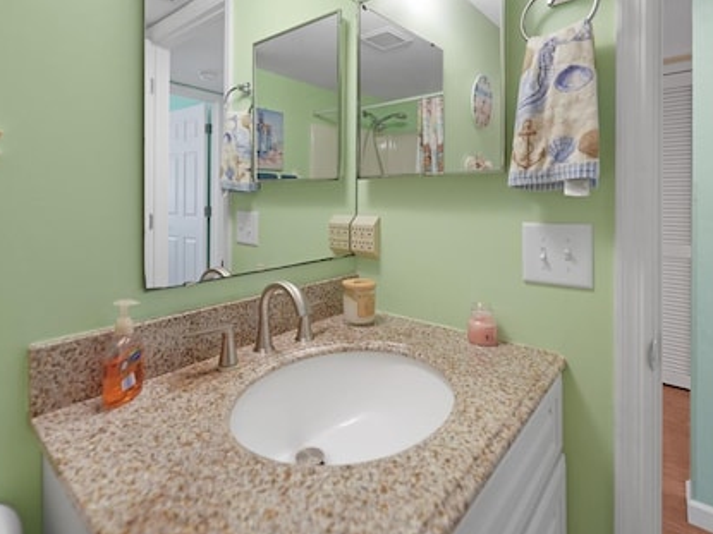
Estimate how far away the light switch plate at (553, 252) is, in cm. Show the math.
Edge pixels: (521, 256), (593, 256)
Physical size ≈ 16.2 cm
Size in pixels = 593 − 521 = 72 px
Focal length ≈ 390 px
Depth = focal length × physical size / size in pixels = 390 × 16.2 / 72 = 87.8 cm
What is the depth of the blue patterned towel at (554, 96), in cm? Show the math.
Edge pixels: (560, 30), (554, 188)
Physical size ≈ 32.4 cm
Size in pixels = √((560 − 554)² + (188 − 30)²) = 158 px
Depth = focal length × physical size / size in pixels = 390 × 32.4 / 158 = 80.0 cm
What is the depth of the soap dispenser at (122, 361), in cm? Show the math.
Edge pixels: (122, 299), (122, 405)
Physical size ≈ 17.7 cm
Size in pixels = 405 − 299 = 106 px
Depth = focal length × physical size / size in pixels = 390 × 17.7 / 106 = 65.1 cm
